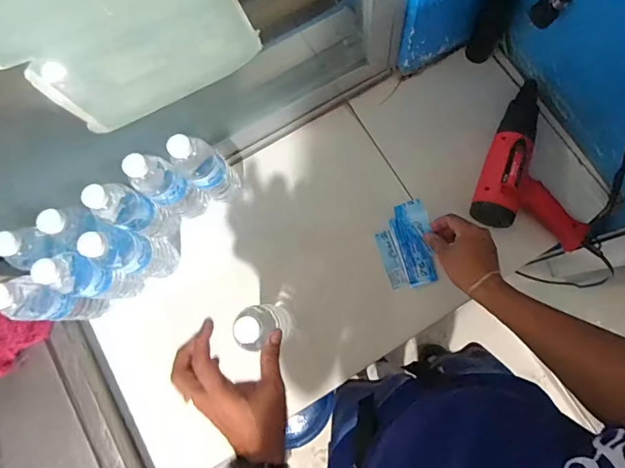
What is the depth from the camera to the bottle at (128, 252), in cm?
63.7
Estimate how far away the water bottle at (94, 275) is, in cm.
62.5
